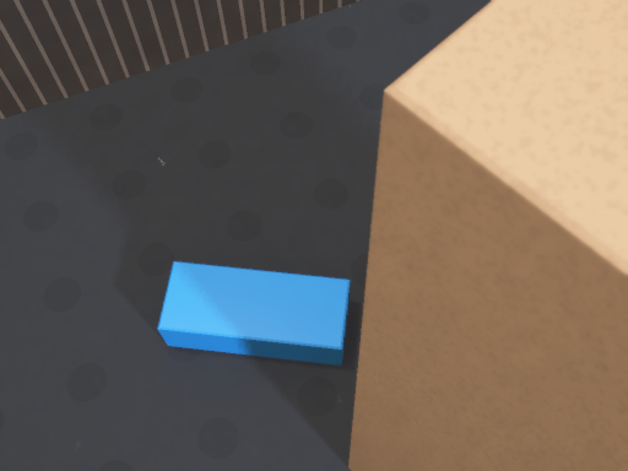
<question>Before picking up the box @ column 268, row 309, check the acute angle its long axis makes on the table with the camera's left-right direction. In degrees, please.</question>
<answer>7</answer>
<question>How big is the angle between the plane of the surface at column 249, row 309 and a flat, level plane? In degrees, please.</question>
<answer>0</answer>
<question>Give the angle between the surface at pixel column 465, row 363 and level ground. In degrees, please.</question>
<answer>90</answer>
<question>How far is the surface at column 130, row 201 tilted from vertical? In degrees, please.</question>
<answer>90</answer>
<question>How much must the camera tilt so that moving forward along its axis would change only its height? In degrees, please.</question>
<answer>28</answer>
